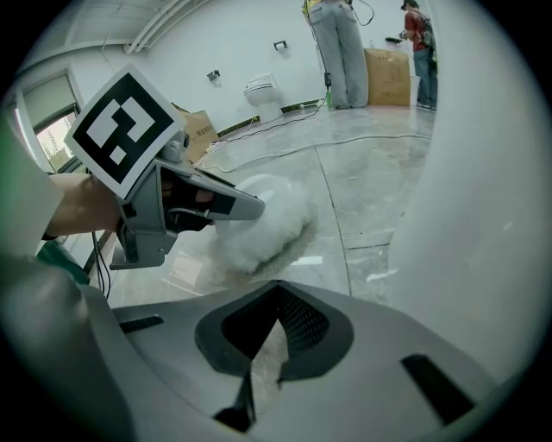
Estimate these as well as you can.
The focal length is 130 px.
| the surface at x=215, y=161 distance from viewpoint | 73.5cm |
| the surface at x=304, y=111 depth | 127.7cm |
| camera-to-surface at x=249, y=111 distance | 182.3cm |
